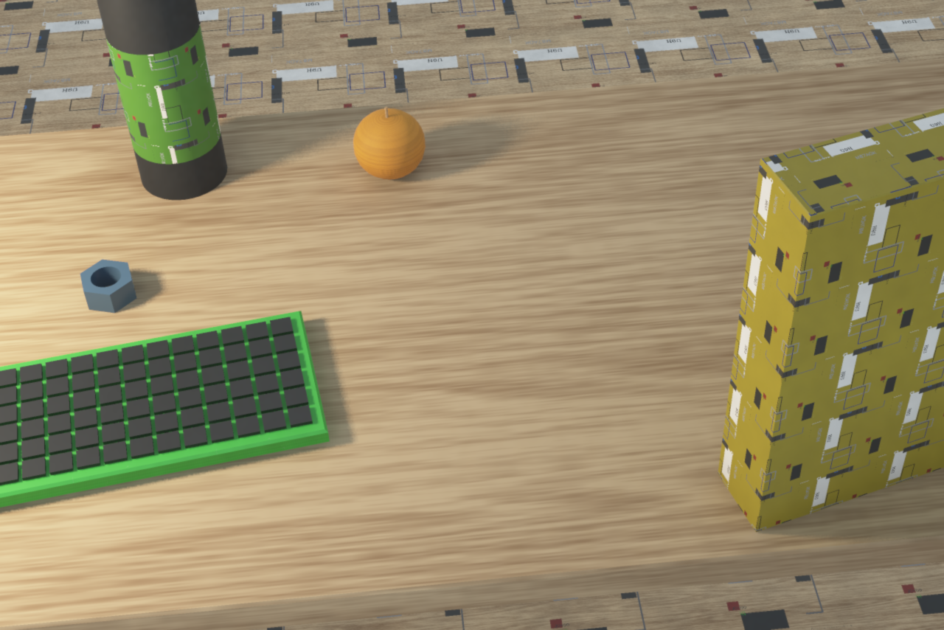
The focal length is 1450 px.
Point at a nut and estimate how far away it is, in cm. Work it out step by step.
Location: (105, 278)
Edges: (83, 292), (132, 279)
Size in the image = √((132 − 83)² + (292 − 279)²) = 51 px
Physical size ≈ 3.9 cm
Distance = focal length × physical size / size in the image = 1450 × 3.9 / 51 = 110.9 cm
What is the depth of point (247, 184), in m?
1.268
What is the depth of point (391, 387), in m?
1.091
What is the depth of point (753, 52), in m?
2.530
